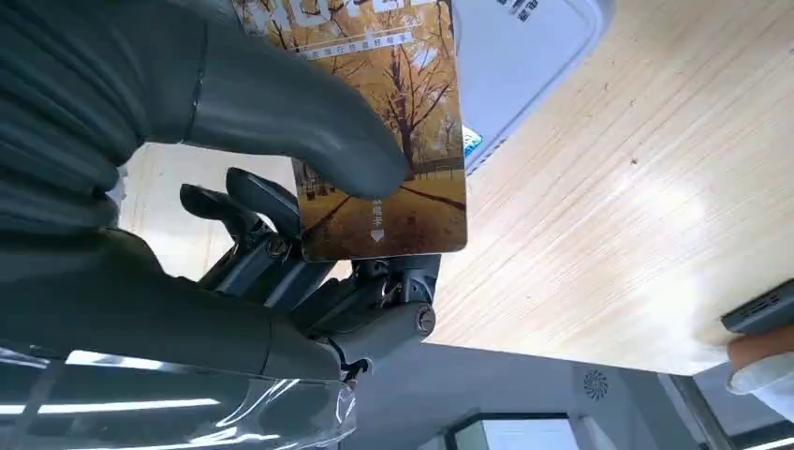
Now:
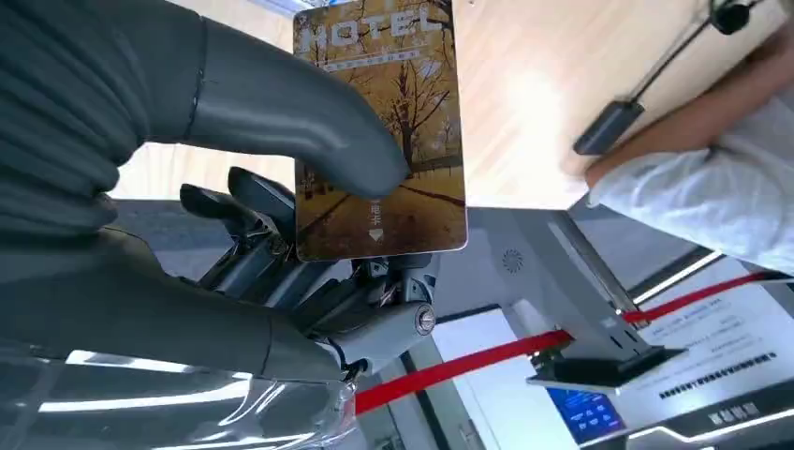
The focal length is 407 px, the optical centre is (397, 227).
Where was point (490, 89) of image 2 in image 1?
[628, 249]
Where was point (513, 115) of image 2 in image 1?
[650, 278]
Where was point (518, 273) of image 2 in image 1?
[600, 400]
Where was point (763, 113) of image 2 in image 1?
out of view
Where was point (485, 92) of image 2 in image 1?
[621, 251]
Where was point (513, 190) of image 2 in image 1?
[626, 349]
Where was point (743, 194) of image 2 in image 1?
out of view
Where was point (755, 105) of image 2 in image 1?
out of view
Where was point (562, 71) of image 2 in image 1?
[732, 241]
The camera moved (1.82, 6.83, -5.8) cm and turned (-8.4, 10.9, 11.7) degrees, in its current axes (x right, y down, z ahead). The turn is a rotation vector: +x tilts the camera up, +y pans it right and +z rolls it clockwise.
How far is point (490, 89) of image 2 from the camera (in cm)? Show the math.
In image 1: (628, 249)
Lens distortion: small
Without the rotation = (628, 249) rotated by (8.4, -10.9, -11.7) degrees = (531, 154)
Parallax in y = 154 - 89 = 65 px
Pixels from centre = 154 - 227 = -73 px
Depth = (focal length * move down - pixels from centre * move ahead) / parallax = (407 * 6.83 - (-73) * (-5.8)) / 65 = (2779.81 - 423.4) / 65 = 2356.41 / 65 = 36.3 cm
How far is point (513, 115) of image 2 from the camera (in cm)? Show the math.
In image 1: (650, 278)
Lens distortion: small
Without the rotation = (650, 278) rotated by (8.4, -10.9, -11.7) degrees = (552, 176)
Parallax in y = 176 - 115 = 61 px
Pixels from centre = 176 - 227 = -51 px
Depth = (focal length * move down - pixels from centre * move ahead) / parallax = (407 * 6.83 - (-51) * (-5.8)) / 61 = (2779.81 - 295.8) / 61 = 2484.01 / 61 = 40.7 cm
